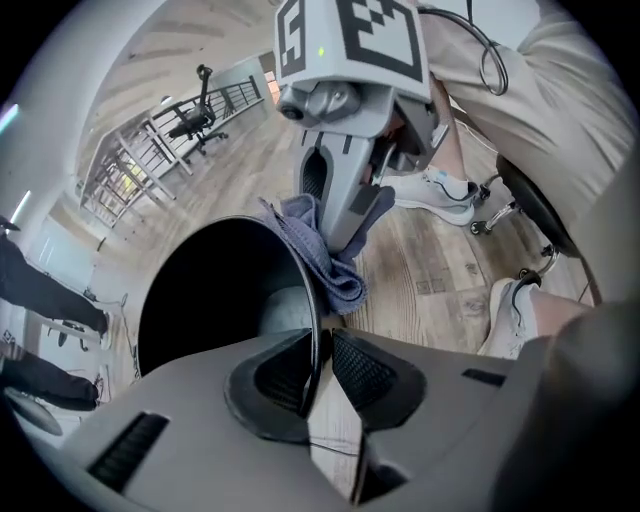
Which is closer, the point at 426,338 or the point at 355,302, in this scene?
the point at 355,302

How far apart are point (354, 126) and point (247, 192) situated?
68.3cm

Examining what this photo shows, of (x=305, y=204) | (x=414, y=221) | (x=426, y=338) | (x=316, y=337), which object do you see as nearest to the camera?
(x=316, y=337)

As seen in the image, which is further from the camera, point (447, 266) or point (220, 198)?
point (220, 198)

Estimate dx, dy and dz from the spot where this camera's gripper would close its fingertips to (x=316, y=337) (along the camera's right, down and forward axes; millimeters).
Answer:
(-11, -1, -20)

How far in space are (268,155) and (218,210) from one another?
0.451 meters

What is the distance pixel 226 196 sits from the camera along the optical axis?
0.654 meters

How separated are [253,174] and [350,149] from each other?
2.632ft

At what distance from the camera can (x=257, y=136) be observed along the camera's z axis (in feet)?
3.508

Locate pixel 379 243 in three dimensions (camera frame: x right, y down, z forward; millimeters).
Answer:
(152, -32, 373)

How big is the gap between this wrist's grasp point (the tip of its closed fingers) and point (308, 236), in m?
0.071

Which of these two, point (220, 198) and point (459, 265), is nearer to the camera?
point (459, 265)

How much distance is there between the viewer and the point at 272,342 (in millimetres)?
76

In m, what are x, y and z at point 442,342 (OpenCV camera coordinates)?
(0.252, 0.180, 0.235)

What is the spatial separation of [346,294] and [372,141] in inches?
4.61

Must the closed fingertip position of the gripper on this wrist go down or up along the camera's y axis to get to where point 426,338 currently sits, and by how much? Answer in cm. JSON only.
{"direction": "down", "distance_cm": 11.7}

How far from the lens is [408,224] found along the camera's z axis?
38.2cm

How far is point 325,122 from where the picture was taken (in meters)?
0.089

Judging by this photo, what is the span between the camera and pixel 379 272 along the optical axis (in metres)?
0.339

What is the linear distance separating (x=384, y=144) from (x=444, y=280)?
1.154 feet

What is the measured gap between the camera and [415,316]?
0.276m

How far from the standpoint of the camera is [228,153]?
3.407 ft

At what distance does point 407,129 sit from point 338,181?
2.24 inches

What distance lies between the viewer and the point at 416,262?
330 mm

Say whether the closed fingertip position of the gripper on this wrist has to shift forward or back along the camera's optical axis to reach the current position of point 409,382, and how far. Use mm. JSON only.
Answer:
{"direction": "back", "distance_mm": 70}

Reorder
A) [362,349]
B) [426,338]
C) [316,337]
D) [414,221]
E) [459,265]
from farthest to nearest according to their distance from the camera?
[414,221] > [459,265] > [426,338] > [316,337] > [362,349]

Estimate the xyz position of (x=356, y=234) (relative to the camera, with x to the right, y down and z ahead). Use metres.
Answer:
(0.034, -0.020, 0.138)
